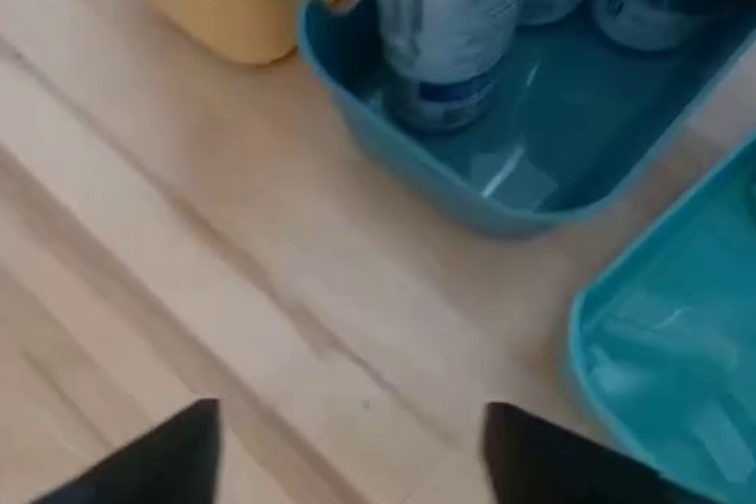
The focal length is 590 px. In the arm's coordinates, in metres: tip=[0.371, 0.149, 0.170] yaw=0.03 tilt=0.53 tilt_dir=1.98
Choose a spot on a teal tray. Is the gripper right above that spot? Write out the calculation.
Teal tray: pixel (722, 339)
Going straight down, the gripper lands at: (401, 405)
Offset right in the picture ≈ 0.142 m
Offset up in the picture ≈ 0.030 m
Picture right, in the arm's axes = (cos(yaw), sin(yaw)) = (cos(0.03), sin(0.03)) = (1.000, 0.030)
Picture up, in the arm's axes = (-sin(yaw), cos(yaw)) = (-0.030, 1.000)
Move = offset right × picture right + offset up × picture up = 0.142 × (1.000, 0.030) + 0.030 × (-0.030, 1.000) = (0.141, 0.034) m
New position = tip + move = (0.371, 0.149) + (0.141, 0.034) = (0.512, 0.183) m
Length of the move = √(0.141² + 0.034²) = 0.145 m
Lined up (within 0.02 m)? 0.145 ≥ 0.02, so no
